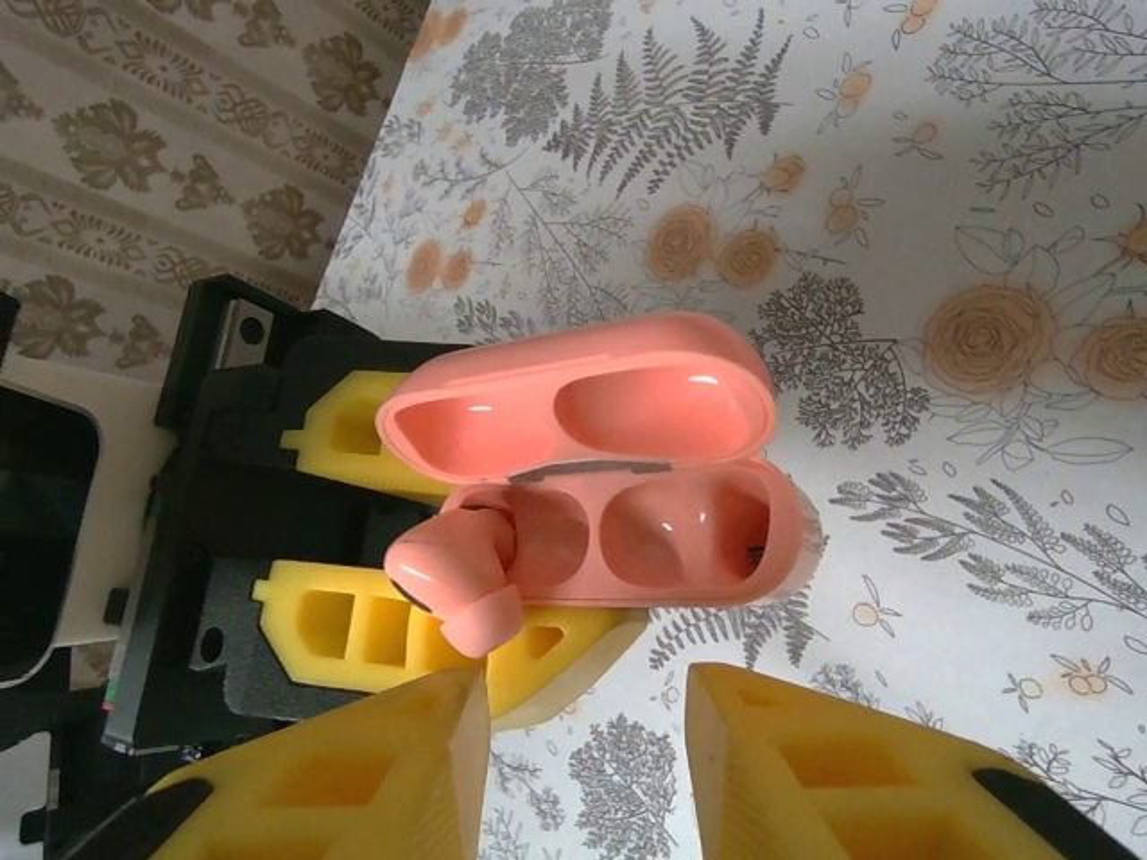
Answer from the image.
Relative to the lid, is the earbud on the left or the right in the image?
left
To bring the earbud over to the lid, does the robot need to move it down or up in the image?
up
